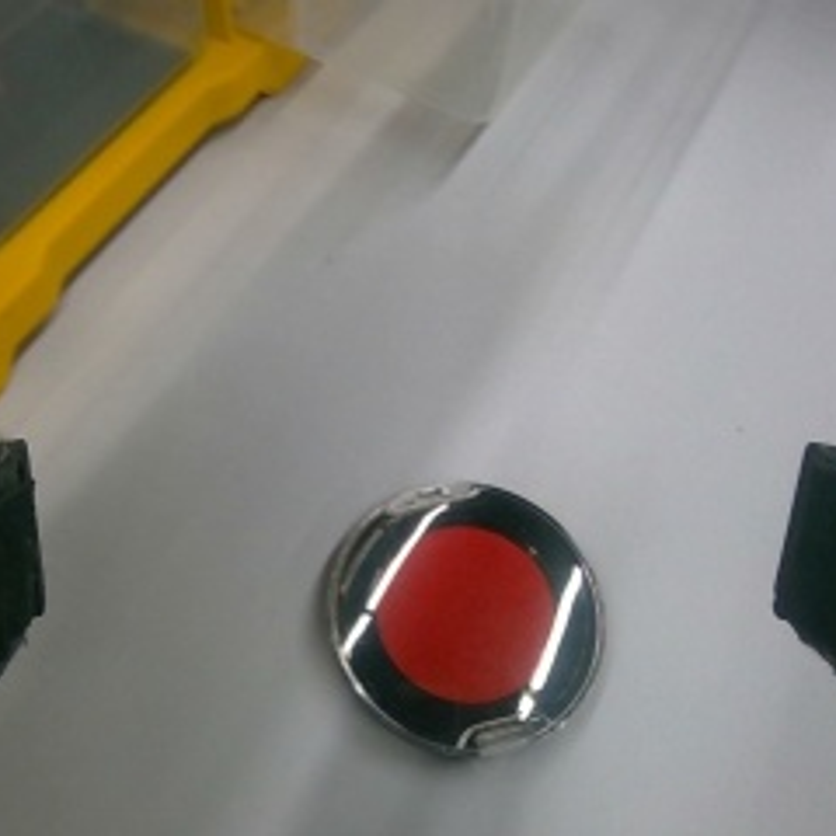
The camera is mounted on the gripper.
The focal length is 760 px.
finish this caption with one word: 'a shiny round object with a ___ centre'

red

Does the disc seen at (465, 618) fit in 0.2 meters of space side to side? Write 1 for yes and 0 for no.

1

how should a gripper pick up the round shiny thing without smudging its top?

close the jaws gently on opposite sides of its rim and keep them off the flat face.

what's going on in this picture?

a shiny round object with a red circle in the middle sits on a pale surface between two dark gripper jaws, with part of a yellow frame in the top left corner.

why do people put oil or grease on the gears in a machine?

it cuts friction so the gears run smoothly and wear out more slowly.

